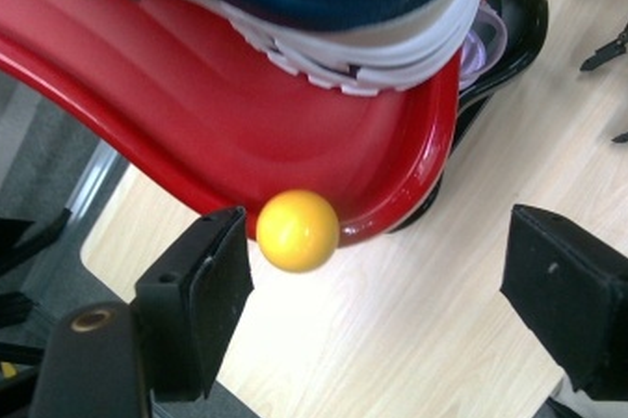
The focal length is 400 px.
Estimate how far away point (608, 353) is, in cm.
6.9
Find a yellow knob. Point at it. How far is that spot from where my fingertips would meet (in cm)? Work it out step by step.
Where the fingertips would meet: at (372, 233), depth ~ 11.4 cm
Yellow knob: at (298, 231), depth ~ 14.1 cm
Ahead = object depth - fingertip depth = 14.1 - 11.4 = 2.7 cm
Right of the fingertips ~ -2.4 cm
Down from the fingertips ~ 0.1 cm
Distance = sqrt(ahead**2 + right**2 + down**2) = sqrt(2.7**2 + (-2.4)**2 + 0.1**2) = 3.6 cm
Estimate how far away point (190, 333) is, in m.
0.069
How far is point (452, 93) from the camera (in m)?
0.161
